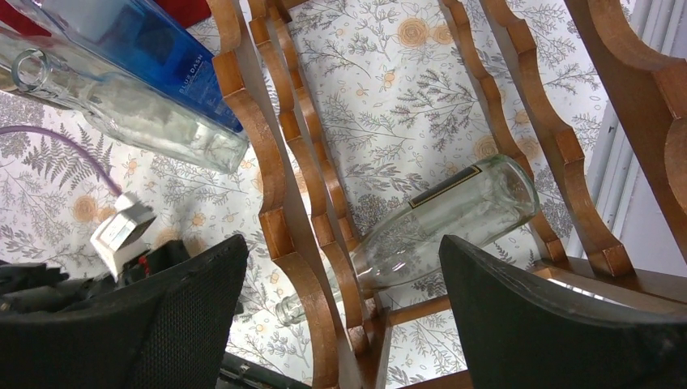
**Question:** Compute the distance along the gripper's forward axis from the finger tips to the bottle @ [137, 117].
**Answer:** 6.9 inches

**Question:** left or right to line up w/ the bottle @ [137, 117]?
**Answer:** left

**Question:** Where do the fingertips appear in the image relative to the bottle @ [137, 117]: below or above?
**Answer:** below

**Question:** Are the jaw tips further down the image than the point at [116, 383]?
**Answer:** no

